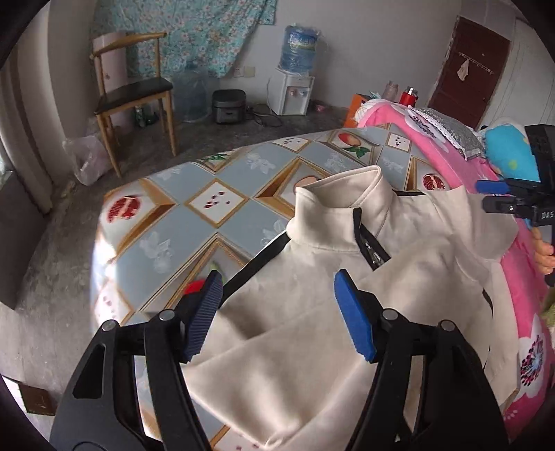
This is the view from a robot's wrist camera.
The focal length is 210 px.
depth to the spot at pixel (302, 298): 213 millimetres
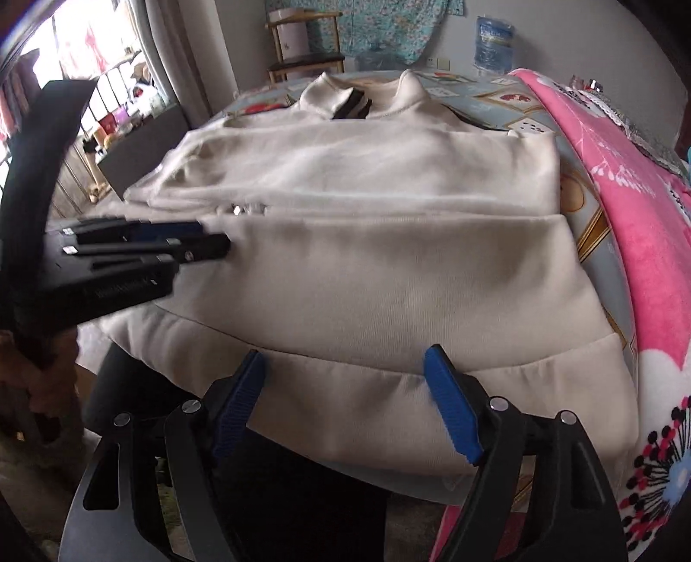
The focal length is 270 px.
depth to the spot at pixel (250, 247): 162 millimetres
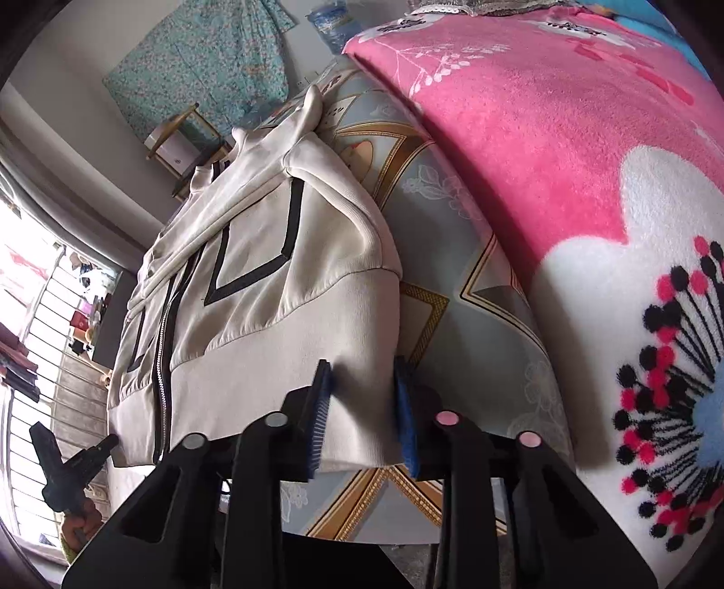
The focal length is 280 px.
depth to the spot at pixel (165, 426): 196 millimetres
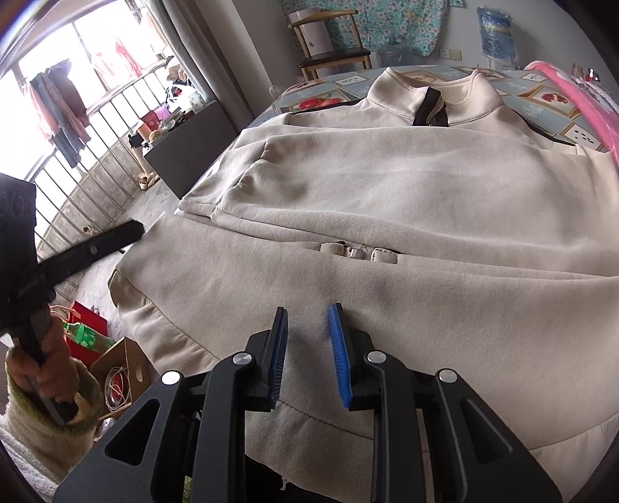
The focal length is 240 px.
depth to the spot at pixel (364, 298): 119 millimetres
